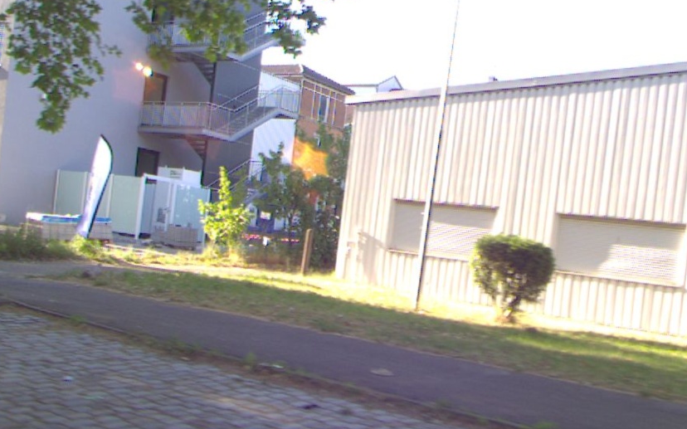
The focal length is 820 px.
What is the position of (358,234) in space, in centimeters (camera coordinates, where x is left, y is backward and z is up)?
(-42, -2163, -51)

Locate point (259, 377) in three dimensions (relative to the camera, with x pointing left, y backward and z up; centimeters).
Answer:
(81, -801, -153)

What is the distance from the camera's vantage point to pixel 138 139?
36477 mm

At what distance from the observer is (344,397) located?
7396 mm

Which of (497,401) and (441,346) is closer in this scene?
(497,401)

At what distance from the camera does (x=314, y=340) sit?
10.3m

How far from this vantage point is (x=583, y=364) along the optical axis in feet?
32.5

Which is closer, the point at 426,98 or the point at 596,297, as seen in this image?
the point at 596,297

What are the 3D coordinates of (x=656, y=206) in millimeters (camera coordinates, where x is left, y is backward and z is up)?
(-6738, -17083, 181)

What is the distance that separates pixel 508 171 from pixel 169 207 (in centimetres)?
1616

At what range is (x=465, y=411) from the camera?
6828mm

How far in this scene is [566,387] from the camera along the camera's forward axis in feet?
27.9

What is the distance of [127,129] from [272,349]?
28.5 m

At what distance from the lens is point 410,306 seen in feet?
52.2

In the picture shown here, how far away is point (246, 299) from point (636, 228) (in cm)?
886

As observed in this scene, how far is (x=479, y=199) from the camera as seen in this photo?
19.6m

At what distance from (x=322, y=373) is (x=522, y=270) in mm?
6738

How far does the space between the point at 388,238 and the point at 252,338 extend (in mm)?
11352

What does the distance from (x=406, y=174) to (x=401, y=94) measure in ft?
6.58

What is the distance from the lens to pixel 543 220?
18.6 m

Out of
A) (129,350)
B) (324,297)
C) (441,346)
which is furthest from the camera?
(324,297)

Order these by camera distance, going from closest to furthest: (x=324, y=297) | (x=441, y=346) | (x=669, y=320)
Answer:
(x=441, y=346), (x=324, y=297), (x=669, y=320)

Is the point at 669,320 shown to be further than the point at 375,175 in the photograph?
No
